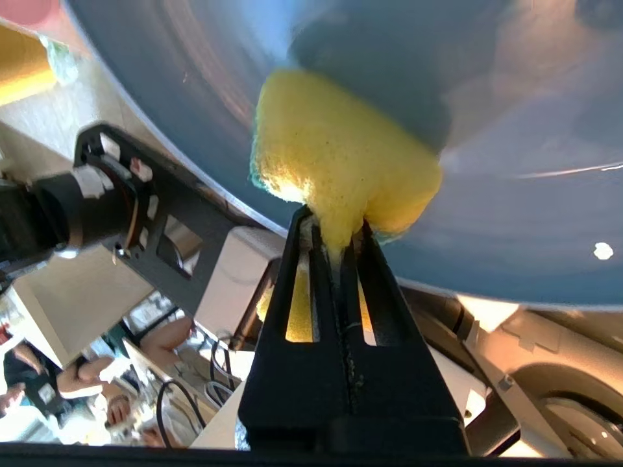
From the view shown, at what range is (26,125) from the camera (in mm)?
2286

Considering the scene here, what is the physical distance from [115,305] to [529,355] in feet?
4.952

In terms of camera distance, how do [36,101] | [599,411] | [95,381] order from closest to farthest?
[599,411], [36,101], [95,381]

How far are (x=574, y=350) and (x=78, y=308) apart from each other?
172.0cm

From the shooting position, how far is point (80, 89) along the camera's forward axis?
1880mm

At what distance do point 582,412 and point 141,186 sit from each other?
112.3cm

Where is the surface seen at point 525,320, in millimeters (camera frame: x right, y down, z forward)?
(619, 254, 1247)

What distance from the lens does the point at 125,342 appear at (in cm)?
174.1

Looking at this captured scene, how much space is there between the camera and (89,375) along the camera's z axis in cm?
304.4

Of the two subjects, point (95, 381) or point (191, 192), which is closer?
point (191, 192)

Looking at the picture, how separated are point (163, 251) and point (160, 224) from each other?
33mm

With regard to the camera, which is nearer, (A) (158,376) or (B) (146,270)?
(B) (146,270)

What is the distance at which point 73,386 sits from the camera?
2967 millimetres

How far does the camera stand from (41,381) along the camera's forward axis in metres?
3.047

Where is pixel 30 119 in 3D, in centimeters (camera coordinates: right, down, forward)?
(-156.1, -63.5, 222.4)

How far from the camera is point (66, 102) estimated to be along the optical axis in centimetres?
198.7

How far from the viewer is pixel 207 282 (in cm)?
45.5

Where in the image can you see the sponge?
(339, 158)
